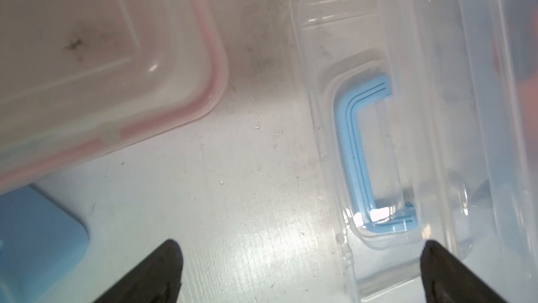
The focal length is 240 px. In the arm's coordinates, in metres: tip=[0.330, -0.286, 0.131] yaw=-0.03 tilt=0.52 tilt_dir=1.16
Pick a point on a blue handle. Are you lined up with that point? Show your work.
Blue handle: pixel (374, 90)
Where the gripper would land: (273, 178)
Offset right in the image ≈ 0.091 m
Offset up in the image ≈ 0.073 m
Image right, in the arm's axes = (cos(yaw), sin(yaw)) = (cos(-0.03), sin(-0.03)) = (1.000, -0.030)
Image up, in the arm's axes = (-sin(yaw), cos(yaw)) = (0.030, 1.000)
Move = offset right × image right + offset up × image up = 0.091 × (1.000, -0.030) + 0.073 × (0.030, 1.000) = (0.093, 0.070) m
Target = tip + move = (0.330, -0.286) + (0.093, 0.070) = (0.423, -0.216) m
Distance to move = √(0.093² + 0.070²) = 0.116 m
Lined up (within 0.02 m)? 0.116 ≥ 0.02, so no
